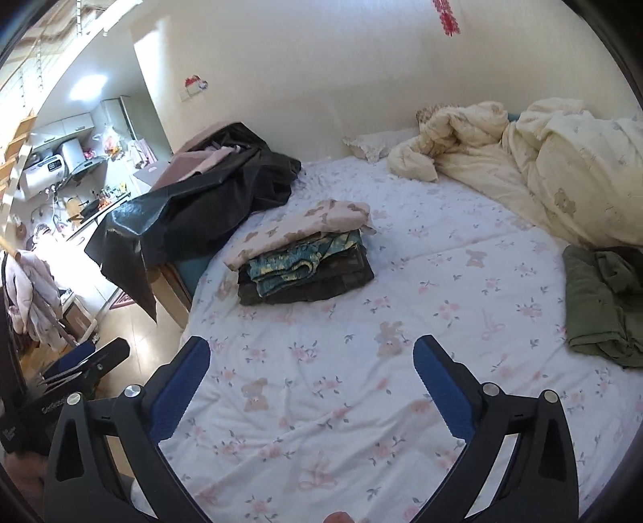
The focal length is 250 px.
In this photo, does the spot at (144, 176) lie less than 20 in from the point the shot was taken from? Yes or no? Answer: No
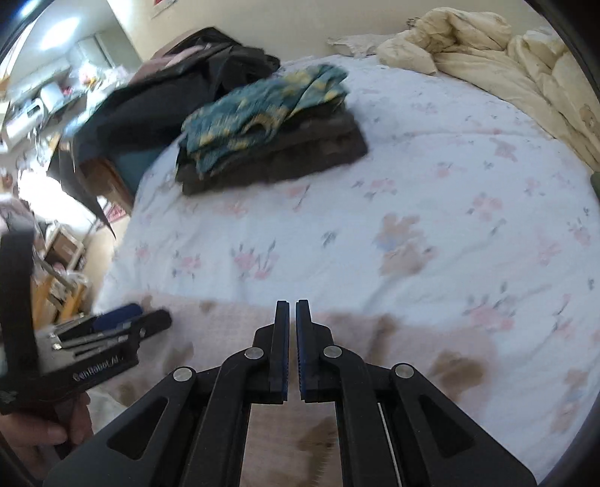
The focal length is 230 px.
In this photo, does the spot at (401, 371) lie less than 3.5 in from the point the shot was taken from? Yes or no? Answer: Yes
